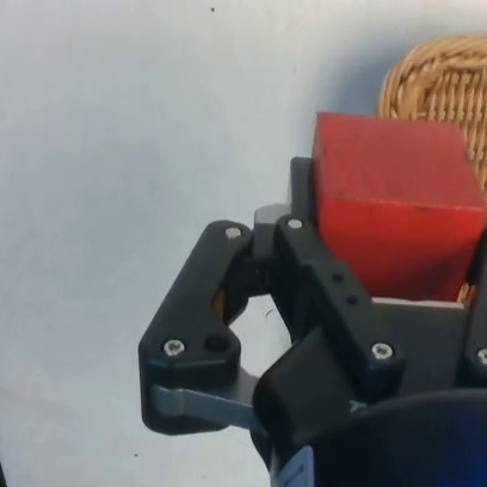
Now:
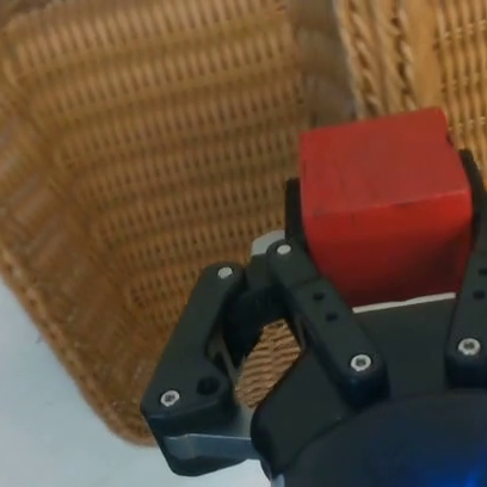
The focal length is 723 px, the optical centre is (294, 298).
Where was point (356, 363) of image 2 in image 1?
moved
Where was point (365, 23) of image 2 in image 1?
out of view
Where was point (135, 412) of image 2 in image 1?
hidden
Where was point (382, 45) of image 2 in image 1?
out of view
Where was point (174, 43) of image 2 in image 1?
out of view
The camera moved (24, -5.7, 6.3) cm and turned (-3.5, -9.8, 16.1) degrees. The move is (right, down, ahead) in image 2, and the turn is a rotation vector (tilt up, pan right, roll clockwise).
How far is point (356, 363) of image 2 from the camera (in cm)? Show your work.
Match in image 1: it moved, so can't triangulate
Estimated depth: about 14.2 cm
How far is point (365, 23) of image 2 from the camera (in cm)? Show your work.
Match in image 1: out of view, so can't triangulate
Estimated depth: about 28.9 cm
